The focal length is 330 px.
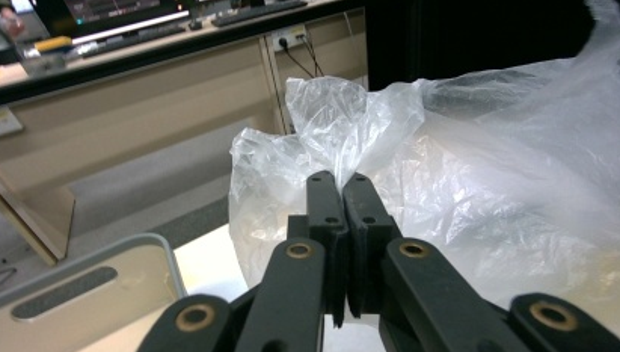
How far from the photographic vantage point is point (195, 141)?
96.72 inches

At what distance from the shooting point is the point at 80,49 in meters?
1.404

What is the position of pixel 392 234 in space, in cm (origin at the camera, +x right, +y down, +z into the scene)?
(2.1, 1.5, 8.1)

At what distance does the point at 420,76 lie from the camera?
1.369 meters

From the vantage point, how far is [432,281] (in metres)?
0.062

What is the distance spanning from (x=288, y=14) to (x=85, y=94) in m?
0.864

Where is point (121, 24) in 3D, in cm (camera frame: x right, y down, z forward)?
(-91.9, -73.6, 158.0)

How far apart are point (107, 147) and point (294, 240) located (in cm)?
160.3

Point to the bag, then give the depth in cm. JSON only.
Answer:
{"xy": [344, 136], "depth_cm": 16.2}

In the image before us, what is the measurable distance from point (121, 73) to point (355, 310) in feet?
3.676

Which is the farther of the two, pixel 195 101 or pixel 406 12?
pixel 195 101

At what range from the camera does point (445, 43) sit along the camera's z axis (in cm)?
129.5

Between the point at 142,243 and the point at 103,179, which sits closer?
the point at 142,243

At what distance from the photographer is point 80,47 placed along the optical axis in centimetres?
141.7

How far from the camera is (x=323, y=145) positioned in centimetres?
16.1

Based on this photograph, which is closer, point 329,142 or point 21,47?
point 329,142

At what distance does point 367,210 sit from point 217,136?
2.482m

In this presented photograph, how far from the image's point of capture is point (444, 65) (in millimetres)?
1356
